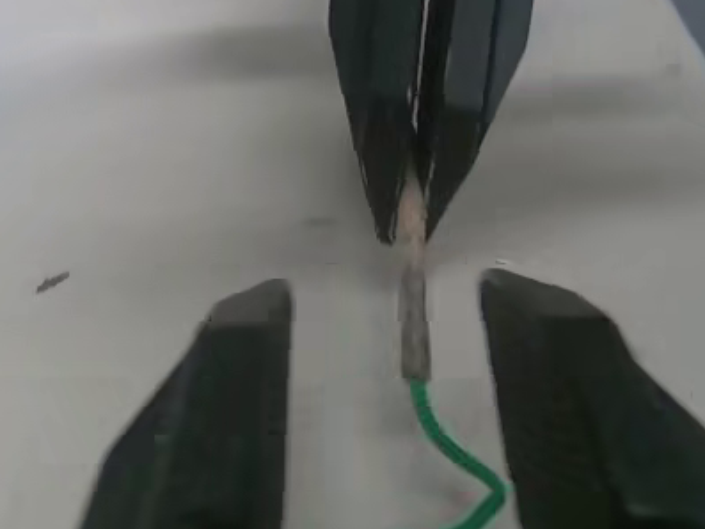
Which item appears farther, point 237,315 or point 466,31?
point 466,31

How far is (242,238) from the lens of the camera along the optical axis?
153 millimetres

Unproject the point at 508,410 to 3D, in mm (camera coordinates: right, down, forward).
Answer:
(20, 19, 91)

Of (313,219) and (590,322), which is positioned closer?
(590,322)

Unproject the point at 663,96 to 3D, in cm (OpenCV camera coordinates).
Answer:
(7.6, -4.1, 17.2)

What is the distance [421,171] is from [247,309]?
0.053 metres

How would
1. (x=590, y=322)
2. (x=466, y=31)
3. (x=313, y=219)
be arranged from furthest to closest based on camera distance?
(x=313, y=219)
(x=466, y=31)
(x=590, y=322)

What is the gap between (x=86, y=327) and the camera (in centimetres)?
14.6

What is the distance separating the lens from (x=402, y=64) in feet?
0.389

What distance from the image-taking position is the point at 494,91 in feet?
0.397

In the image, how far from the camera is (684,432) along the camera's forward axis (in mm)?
69

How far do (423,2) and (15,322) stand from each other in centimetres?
10.7

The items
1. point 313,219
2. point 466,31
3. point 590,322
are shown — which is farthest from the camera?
point 313,219

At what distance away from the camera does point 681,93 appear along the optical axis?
6.75 inches

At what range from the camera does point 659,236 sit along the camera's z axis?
6.00 inches

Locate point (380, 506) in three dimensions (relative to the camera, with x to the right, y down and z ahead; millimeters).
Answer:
(5, 42, 124)

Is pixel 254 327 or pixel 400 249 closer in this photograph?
pixel 254 327

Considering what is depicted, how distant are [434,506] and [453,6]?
8.6cm

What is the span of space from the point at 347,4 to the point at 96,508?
0.288 ft

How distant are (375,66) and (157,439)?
7.4 cm

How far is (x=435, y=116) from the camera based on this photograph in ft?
0.398

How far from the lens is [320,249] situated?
15.1cm

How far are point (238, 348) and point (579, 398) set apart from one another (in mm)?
36
